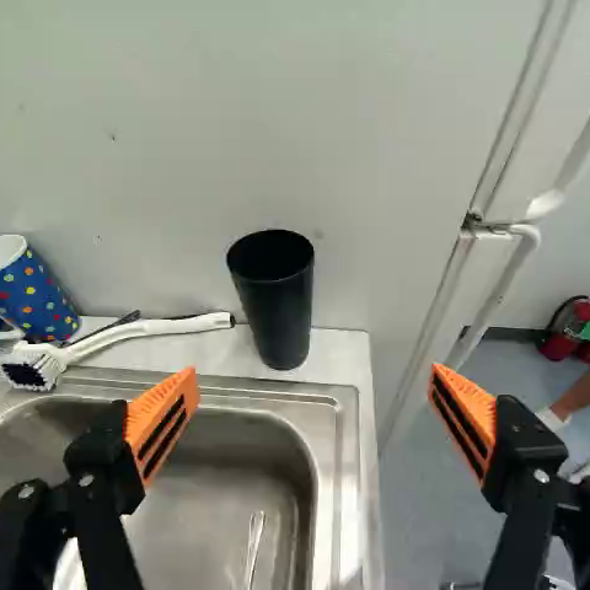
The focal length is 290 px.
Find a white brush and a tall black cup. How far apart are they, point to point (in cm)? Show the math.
White brush: at (139, 332), depth ≈ 43.0 cm
Tall black cup: at (274, 301), depth ≈ 29.1 cm
Offset in the image plane ≈ 21.9 cm
Depth offset = 43.0 − 29.1 = 13.9 cm
Total distance = √(offset in the image plane² + depth offset²) = √(21.9² + 13.9²) = 25.9 cm
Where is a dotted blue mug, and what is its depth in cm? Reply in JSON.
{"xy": [35, 296], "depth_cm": 37.5}
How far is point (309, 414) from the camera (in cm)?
35.6
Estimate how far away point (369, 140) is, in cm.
26.2
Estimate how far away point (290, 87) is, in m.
0.240
